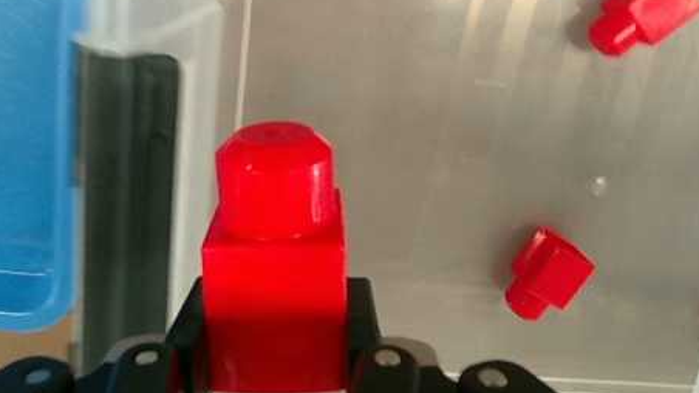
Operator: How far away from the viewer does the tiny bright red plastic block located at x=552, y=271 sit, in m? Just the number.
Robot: 0.386
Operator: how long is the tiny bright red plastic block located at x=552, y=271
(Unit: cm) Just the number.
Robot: 5.9
